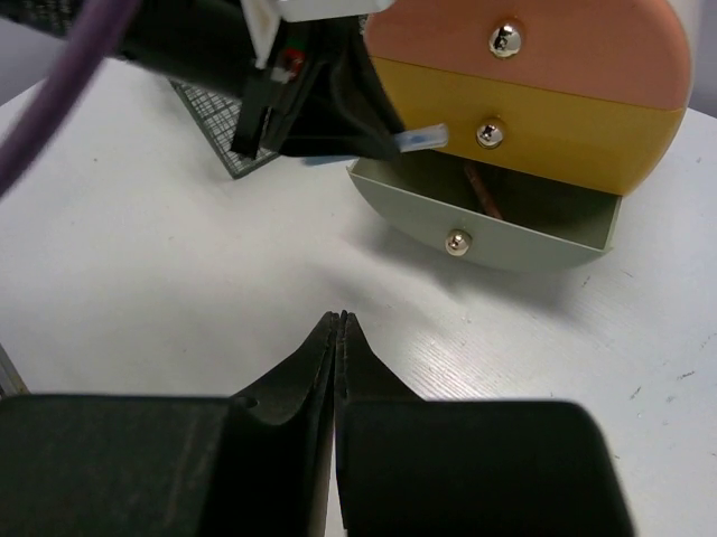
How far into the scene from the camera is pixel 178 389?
16.08 inches

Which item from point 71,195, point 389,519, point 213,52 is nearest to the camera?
point 389,519

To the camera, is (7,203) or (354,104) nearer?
(354,104)

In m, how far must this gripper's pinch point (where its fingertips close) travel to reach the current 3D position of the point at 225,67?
0.130

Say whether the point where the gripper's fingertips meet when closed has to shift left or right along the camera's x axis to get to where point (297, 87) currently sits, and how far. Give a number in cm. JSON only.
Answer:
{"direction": "left", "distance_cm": 2.1}

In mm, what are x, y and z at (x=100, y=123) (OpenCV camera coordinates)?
(-373, -219, 626)

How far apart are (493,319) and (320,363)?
32.7cm

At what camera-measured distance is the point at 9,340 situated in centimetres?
46.3

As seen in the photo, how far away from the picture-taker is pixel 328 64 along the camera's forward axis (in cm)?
18.6

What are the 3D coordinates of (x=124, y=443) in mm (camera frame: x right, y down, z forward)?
(-17, 12, 32)

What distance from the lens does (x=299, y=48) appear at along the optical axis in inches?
6.67

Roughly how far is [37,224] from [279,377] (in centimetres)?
60.1

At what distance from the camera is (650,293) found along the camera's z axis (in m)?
0.389

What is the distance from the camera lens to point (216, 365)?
41.6 cm

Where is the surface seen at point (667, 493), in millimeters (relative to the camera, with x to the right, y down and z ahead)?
(224, 159, 315)

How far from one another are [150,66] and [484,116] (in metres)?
0.228

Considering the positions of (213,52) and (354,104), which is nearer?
(213,52)

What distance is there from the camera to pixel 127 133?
0.606 meters

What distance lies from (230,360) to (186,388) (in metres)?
0.047

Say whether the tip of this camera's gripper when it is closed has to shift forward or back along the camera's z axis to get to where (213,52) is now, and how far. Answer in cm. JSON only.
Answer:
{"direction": "forward", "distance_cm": 4.0}

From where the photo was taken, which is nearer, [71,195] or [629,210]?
[629,210]

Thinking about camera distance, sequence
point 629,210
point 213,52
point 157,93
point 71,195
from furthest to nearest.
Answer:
1. point 157,93
2. point 71,195
3. point 629,210
4. point 213,52

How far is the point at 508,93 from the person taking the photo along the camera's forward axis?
0.984 feet

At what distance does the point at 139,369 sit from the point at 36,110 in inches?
15.21

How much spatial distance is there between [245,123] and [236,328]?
10.16 inches

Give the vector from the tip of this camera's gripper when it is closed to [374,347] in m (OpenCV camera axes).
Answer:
(0.021, 0.050, 0.253)

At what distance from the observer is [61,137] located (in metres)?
0.623
